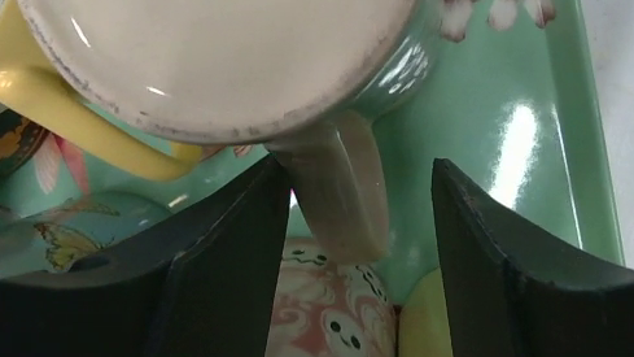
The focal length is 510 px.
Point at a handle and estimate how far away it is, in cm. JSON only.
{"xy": [331, 159], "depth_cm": 13.0}
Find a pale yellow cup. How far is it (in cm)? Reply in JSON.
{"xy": [8, 68], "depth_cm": 13.5}
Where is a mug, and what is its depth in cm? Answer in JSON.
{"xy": [213, 42], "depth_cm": 8.7}
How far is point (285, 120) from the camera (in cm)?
8.7
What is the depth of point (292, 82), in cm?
8.6
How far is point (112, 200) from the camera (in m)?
0.223
